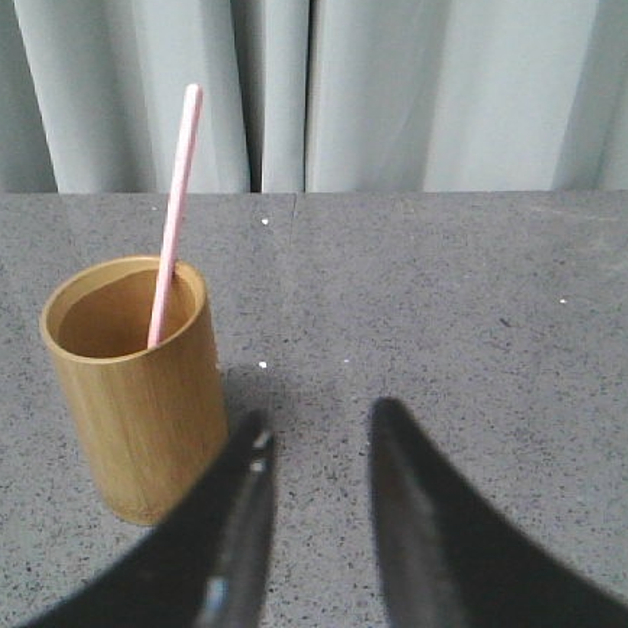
[INFO] the bamboo holder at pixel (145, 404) L/R of the fingertips: left
[INFO] depth reading for the bamboo holder (metres): 0.33
[INFO] alignment offset from the gripper axis to the pale pink chopstick (metres; count left and down as positive): 0.07, -0.02
[INFO] fingertips to the pale pink chopstick along approach axis (metres): 0.27
